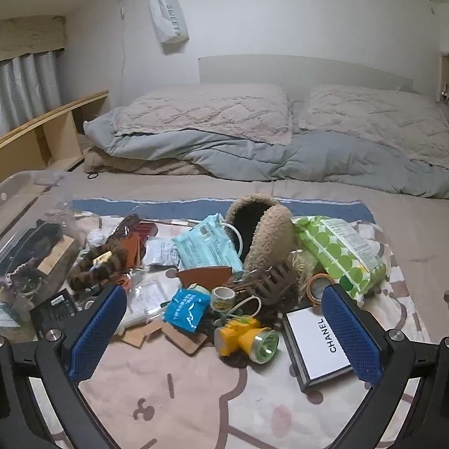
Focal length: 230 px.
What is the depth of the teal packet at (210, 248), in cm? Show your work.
Real size ≈ 10.2 cm
Edge pixels: (180, 260), (232, 240)
Apparent size = √((232 − 180)² + (260 − 240)²) = 56 px
Depth = focal length × real size / apparent size = 230 × 10.2 / 56 = 41.9 cm
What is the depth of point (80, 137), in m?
0.96
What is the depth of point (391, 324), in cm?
26.7
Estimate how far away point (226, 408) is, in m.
0.23
